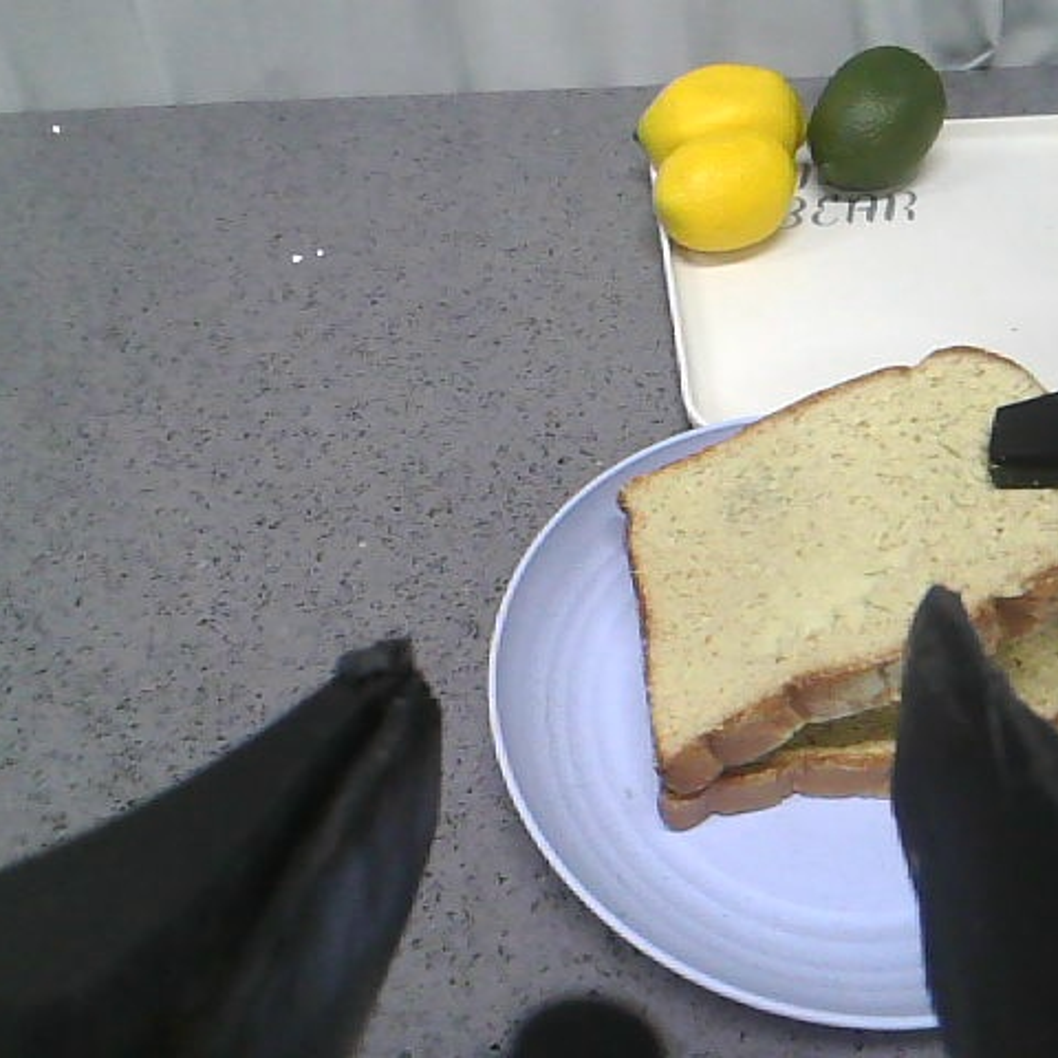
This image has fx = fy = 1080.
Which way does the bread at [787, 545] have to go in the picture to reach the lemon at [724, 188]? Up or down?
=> Up
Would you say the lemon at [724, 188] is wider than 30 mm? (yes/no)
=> Yes
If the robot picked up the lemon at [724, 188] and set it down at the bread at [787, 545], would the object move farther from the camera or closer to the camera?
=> Closer
